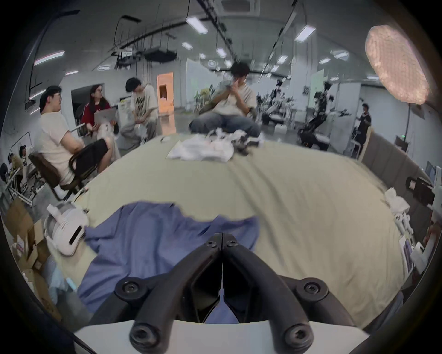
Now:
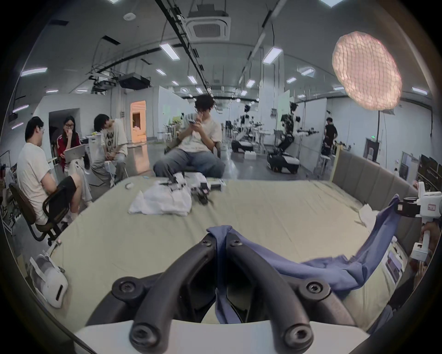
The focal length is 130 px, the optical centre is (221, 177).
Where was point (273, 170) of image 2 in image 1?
[303, 145]
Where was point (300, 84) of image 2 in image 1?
[334, 65]
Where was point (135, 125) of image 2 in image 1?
[161, 96]
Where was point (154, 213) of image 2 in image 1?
[194, 159]
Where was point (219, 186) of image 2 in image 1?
[256, 143]
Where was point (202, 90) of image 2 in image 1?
[231, 63]
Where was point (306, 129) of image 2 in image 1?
[338, 109]
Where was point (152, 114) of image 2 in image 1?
[179, 85]
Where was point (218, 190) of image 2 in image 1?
[256, 146]
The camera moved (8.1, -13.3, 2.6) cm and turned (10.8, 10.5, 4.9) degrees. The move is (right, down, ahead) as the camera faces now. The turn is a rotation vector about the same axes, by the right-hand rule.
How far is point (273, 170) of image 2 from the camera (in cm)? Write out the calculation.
Same point in image 1: (303, 145)
Lens distortion: too large to triangulate
Depth by eye ≈ 265.4 cm
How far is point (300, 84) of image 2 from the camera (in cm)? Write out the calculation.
Same point in image 1: (334, 65)
Lens distortion: too large to triangulate
Depth by eye ≈ 511.2 cm
